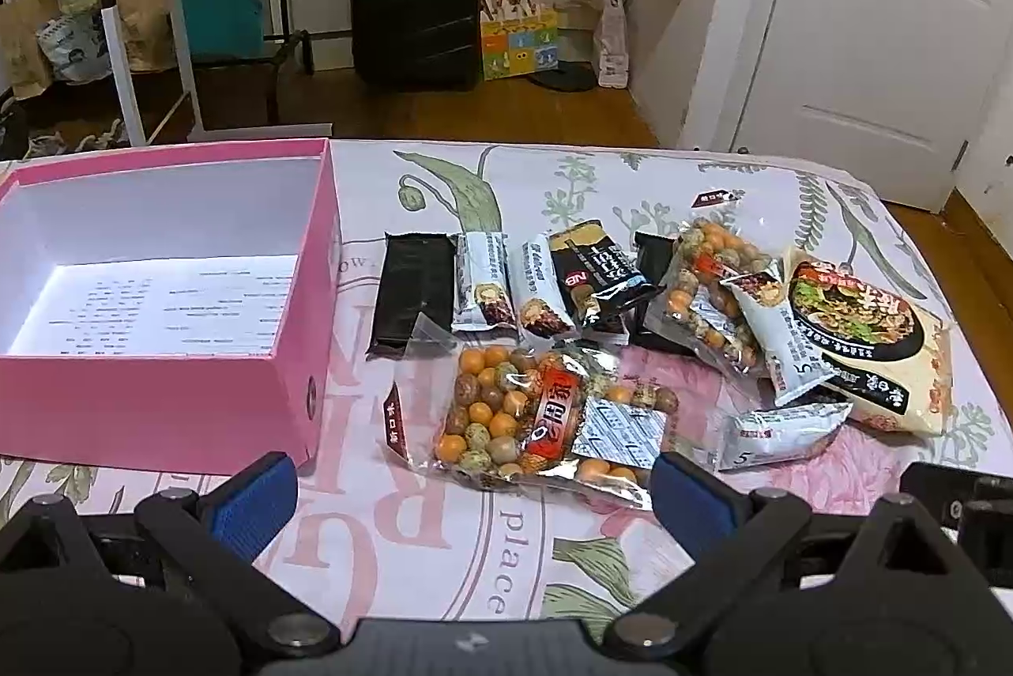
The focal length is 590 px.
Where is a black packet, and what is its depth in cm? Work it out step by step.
Pixel: (418, 273)
Opposite edges: (378, 291), (453, 303)
Apparent size = sqrt((453 - 378)**2 + (303 - 291)**2) = 76 px
Real size ~ 5.6 cm
Distance from the camera = focal length * real size / apparent size = 590 * 5.6 / 76 = 43.5 cm
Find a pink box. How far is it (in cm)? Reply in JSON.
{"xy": [80, 326], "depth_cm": 39.9}
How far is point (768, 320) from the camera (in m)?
0.353
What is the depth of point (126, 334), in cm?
39.8
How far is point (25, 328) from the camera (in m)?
0.393
